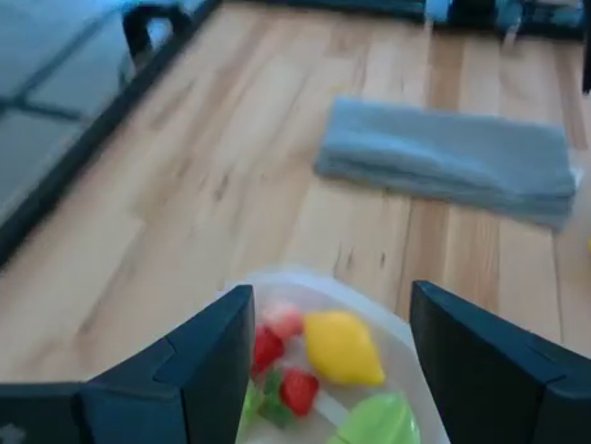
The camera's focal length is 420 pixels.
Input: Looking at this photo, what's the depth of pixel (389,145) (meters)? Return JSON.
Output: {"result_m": 0.404}
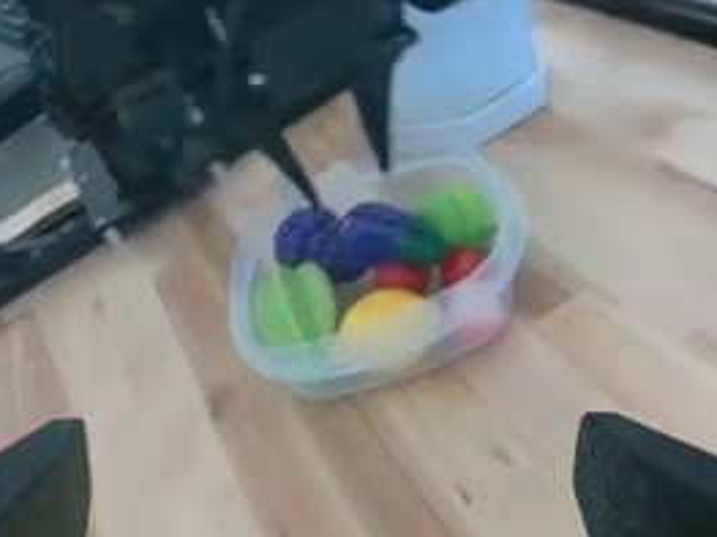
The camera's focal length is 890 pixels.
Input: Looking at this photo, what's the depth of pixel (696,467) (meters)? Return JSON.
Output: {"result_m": 0.091}
